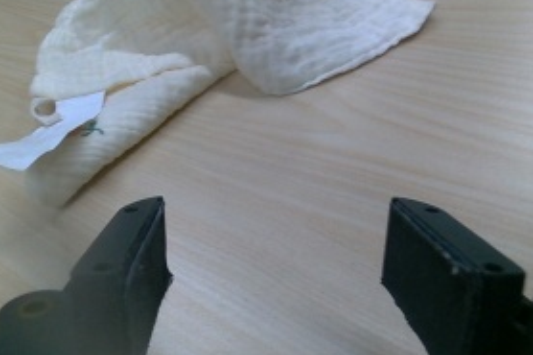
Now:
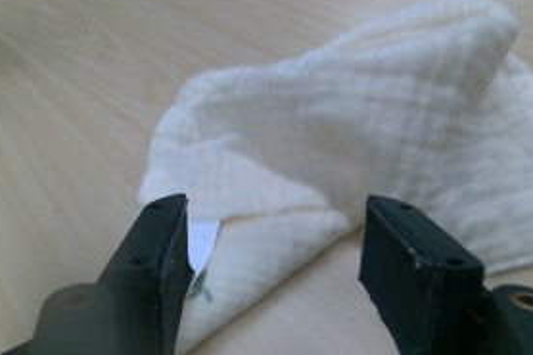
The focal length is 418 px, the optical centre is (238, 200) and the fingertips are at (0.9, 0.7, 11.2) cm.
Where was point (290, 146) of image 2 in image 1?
[156, 31]
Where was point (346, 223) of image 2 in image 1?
[208, 73]
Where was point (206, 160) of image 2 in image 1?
[88, 58]
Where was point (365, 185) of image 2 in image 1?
[219, 45]
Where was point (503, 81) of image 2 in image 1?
out of view
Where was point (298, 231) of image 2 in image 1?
[169, 80]
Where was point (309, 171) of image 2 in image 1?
[174, 46]
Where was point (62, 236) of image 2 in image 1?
out of view
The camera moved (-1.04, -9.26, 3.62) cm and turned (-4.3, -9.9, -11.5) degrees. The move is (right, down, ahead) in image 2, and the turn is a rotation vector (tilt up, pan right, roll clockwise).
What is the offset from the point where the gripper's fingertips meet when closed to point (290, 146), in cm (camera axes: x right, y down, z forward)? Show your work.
In image 1: (156, 31)
Lens distortion: small
Without the rotation = (156, 31) rotated by (4.3, 9.9, 11.5) degrees = (266, -10)
Parallax in y = -10 - 146 = -156 px
Pixels from centre = -10 - 200 = -210 px
Depth = (focal length × move down - pixels from centre × move ahead) / parallax = (418 × (-9.26) - (-210) × 3.62) / (-156) = (-3870.68 - (-760.2)) / (-156) = -3110.48 / (-156) = 19.9 cm
Right of the camera = (x - centre x) × depth / focal length = (290 - 238) × 19.9 / 418 = 2.5 cm
Down from the camera = (y - centre y) × depth / focal length = (146 - 200) × 19.9 / 418 = -2.6 cm
Offset = (right, down, depth) - fingertips = (2.5, -2.6, 19.9) - (0.9, 0.7, 11.2) = (1.6, -3.3, 8.7) cm
Between the fingers? no
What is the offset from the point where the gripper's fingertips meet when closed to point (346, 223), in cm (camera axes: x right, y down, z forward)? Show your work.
In image 1: (208, 73)
Lens distortion: small
Without the rotation = (208, 73) rotated by (4.3, 9.9, 11.5) degrees = (310, 41)
Parallax in y = 41 - 223 = -182 px
Pixels from centre = 41 - 200 = -159 px
Depth = (focal length × move down - pixels from centre × move ahead) / parallax = (418 × (-9.26) - (-159) × 3.62) / (-182) = (-3870.68 - (-575.58)) / (-182) = -3295.1 / (-182) = 18.1 cm
Right of the camera = (x - centre x) × depth / focal length = (346 - 238) × 18.1 / 418 = 4.7 cm
Down from the camera = (y - centre y) × depth / focal length = (223 - 200) × 18.1 / 418 = 1.0 cm
Offset = (right, down, depth) - fingertips = (4.7, 1.0, 18.1) - (0.9, 0.7, 11.2) = (3.8, 0.3, 6.9) cm
Between the fingers? no
